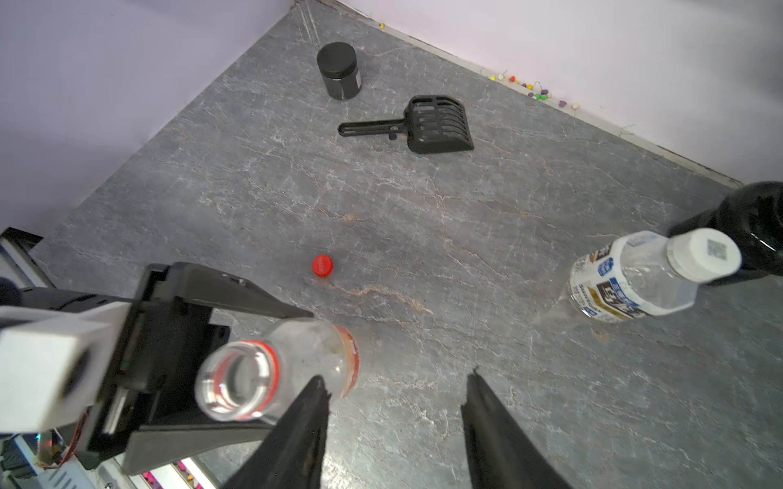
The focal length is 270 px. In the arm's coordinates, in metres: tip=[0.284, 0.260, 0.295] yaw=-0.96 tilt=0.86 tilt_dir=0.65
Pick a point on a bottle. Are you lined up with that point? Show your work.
Bottle: pixel (254, 375)
Spot straight below the gripper: (405, 370)
Offset right in the image ≈ -0.070 m
Offset up in the image ≈ 0.003 m
Image right, in the arm's axes = (cos(yaw), sin(yaw)) = (cos(-0.96), sin(-0.96)) = (0.574, -0.819)
Image up, in the arm's axes = (-sin(yaw), cos(yaw)) = (0.819, 0.574)
Move = offset right · image right + offset up · image up = -0.070 · (0.574, -0.819) + 0.003 · (0.819, 0.574) = (-0.038, 0.059) m
Goal = tip + move = (0.284, 0.260) + (-0.038, 0.059) = (0.246, 0.319) m
Length of the move = √((-0.038)² + 0.059²) = 0.070 m
Lined up (within 0.02 m)? 0.070 ≥ 0.02, so no
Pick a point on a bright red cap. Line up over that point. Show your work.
Bright red cap: pixel (322, 263)
Spot straight below the gripper: (405, 370)
Offset right in the image ≈ -0.120 m
Offset up in the image ≈ 0.132 m
Image right, in the arm's axes = (cos(yaw), sin(yaw)) = (cos(-0.96), sin(-0.96)) = (0.574, -0.819)
Image up, in the arm's axes = (-sin(yaw), cos(yaw)) = (0.819, 0.574)
Move = offset right · image right + offset up · image up = -0.120 · (0.574, -0.819) + 0.132 · (0.819, 0.574) = (0.039, 0.174) m
Goal = tip + move = (0.284, 0.260) + (0.039, 0.174) = (0.323, 0.434) m
Length of the move = √(0.039² + 0.174²) = 0.178 m
Lined up before the move (within 0.02 m)? 0.178 ≥ 0.02, so no
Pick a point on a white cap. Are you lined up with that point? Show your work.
White cap: pixel (702, 253)
Spot straight below the gripper: (405, 370)
Offset right in the image ≈ 0.194 m
Offset up in the image ≈ 0.070 m
Image right, in the arm's axes = (cos(yaw), sin(yaw)) = (cos(-0.96), sin(-0.96)) = (0.574, -0.819)
Image up, in the arm's axes = (-sin(yaw), cos(yaw)) = (0.819, 0.574)
Move = offset right · image right + offset up · image up = 0.194 · (0.574, -0.819) + 0.070 · (0.819, 0.574) = (0.169, -0.119) m
Goal = tip + move = (0.284, 0.260) + (0.169, -0.119) = (0.453, 0.141) m
Length of the move = √(0.169² + (-0.119)²) = 0.207 m
Lined up (within 0.02 m)? 0.207 ≥ 0.02, so no
